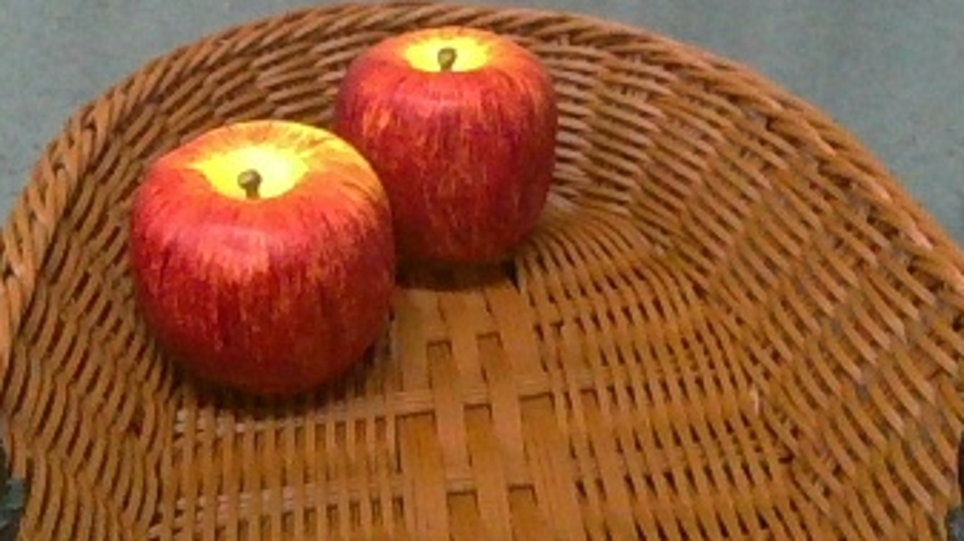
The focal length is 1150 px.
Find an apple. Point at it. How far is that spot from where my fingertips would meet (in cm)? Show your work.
Where the fingertips would meet: at (459, 421), depth ~ 10.2 cm
Apple: at (261, 221), depth ~ 28.0 cm
Ahead = object depth - fingertip depth = 28.0 - 10.2 = 17.8 cm
Right of the fingertips ~ -3.3 cm
Down from the fingertips ~ -1.1 cm
Total distance = sqrt(ahead**2 + right**2 + down**2) = sqrt(17.8**2 + (-3.3)**2 + (-1.1)**2) = 18.1 cm
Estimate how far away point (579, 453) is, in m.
0.30
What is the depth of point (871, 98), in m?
0.52
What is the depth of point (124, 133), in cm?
35.0
